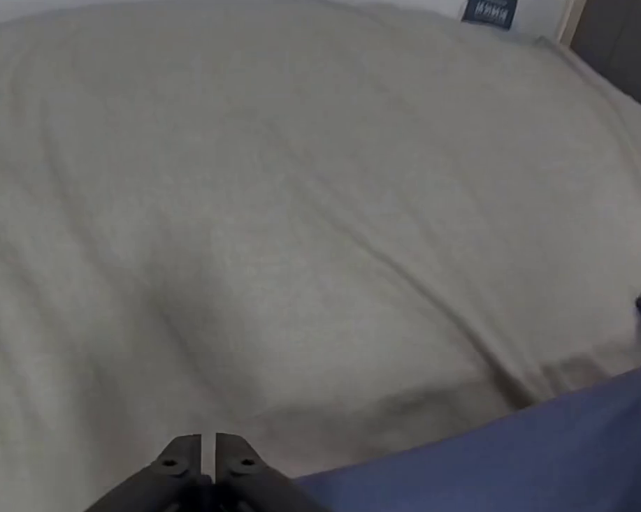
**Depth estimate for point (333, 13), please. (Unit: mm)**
around 675 millimetres

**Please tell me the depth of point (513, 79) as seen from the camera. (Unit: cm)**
around 64.1 centimetres

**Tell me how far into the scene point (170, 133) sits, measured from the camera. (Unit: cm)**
around 33.7 centimetres

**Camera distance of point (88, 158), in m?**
around 0.295 metres

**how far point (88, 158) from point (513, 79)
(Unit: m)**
around 0.694 metres

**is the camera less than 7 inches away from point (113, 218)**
nope

